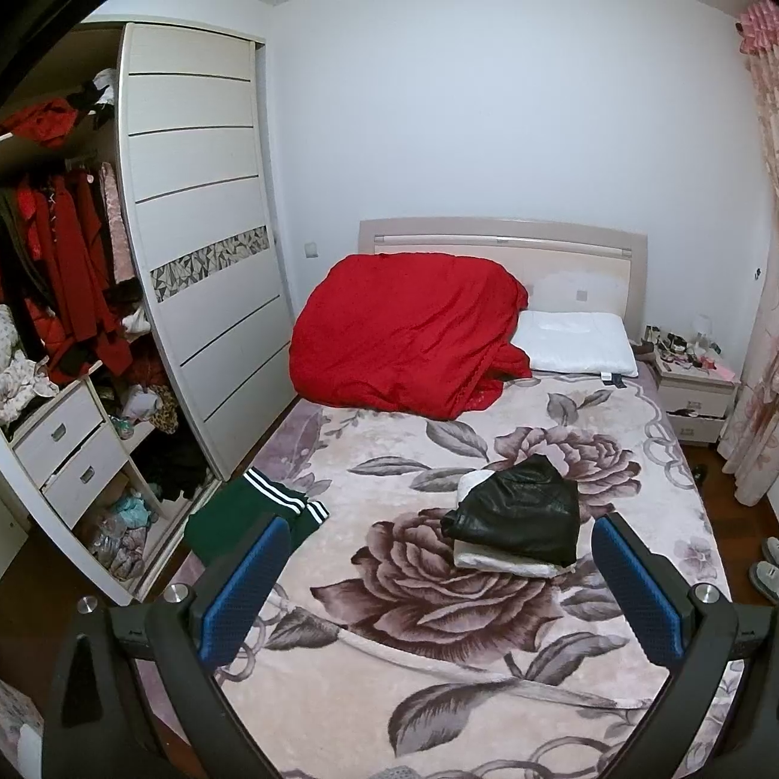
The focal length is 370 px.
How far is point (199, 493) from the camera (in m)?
1.20
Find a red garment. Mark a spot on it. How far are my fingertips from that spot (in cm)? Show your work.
Where the fingertips would meet: at (435, 501), depth ≈ 13.1 cm
Red garment: at (413, 334), depth ≈ 102.8 cm
Ahead = object depth - fingertip depth = 102.8 - 13.1 = 89.7 cm
Right of the fingertips ≈ -6.2 cm
Down from the fingertips ≈ -23.5 cm
Total distance = √(ahead² + right² + down²) = √(89.7² + (-6.2)² + (-23.5)²) = 92.9 cm
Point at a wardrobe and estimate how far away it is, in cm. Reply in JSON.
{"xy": [181, 144], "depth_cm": 74.4}
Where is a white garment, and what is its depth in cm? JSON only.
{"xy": [467, 555], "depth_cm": 56.9}
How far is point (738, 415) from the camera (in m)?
1.11
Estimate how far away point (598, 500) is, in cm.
70.4
